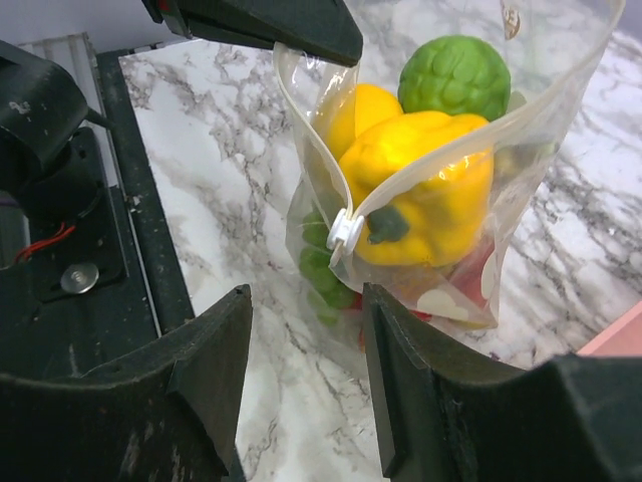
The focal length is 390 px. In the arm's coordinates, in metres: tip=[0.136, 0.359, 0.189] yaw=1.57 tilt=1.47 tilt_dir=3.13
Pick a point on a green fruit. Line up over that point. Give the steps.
Green fruit: at (455, 74)
Going straight down, the gripper lands at: (302, 403)
Offset right in the picture: about 0.084 m
Offset up in the picture: about 0.142 m
Picture right, in the arm's axes = (cos(yaw), sin(yaw)) = (cos(1.57), sin(1.57)) = (0.001, 1.000)
Picture up, in the arm's axes = (-sin(yaw), cos(yaw)) = (-1.000, 0.001)
Move = offset right * picture right + offset up * picture up = 0.084 * (0.001, 1.000) + 0.142 * (-1.000, 0.001) = (-0.142, 0.084) m
New position = tip + move = (0.136, 0.359) + (-0.142, 0.084) = (-0.006, 0.443) m
Length of the move = sqrt((-0.142)^2 + 0.084^2) = 0.165 m
Lined up to begin with (within 0.02 m)? 0.165 >= 0.02, so no
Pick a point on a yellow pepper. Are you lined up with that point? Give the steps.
Yellow pepper: at (431, 223)
Going straight down, the gripper lands at: (302, 403)
Offset right in the picture: about 0.053 m
Offset up in the picture: about 0.035 m
Picture right, in the arm's axes = (cos(yaw), sin(yaw)) = (cos(1.57), sin(1.57)) = (0.001, 1.000)
Picture up, in the arm's axes = (-sin(yaw), cos(yaw)) = (-1.000, 0.001)
Move = offset right * picture right + offset up * picture up = 0.053 * (0.001, 1.000) + 0.035 * (-1.000, 0.001) = (-0.035, 0.053) m
New position = tip + move = (0.136, 0.359) + (-0.035, 0.053) = (0.101, 0.412) m
Length of the move = sqrt((-0.035)^2 + 0.053^2) = 0.064 m
Lined up (within 0.02 m)? 0.064 >= 0.02, so no
